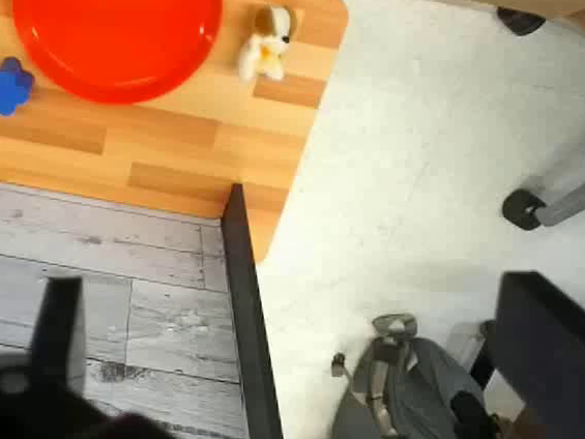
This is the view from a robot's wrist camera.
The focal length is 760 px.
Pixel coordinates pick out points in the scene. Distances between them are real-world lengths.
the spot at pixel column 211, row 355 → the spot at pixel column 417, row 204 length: 0.92 m
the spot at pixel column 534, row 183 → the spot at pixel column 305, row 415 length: 0.70 m
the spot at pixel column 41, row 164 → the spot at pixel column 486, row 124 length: 0.89 m
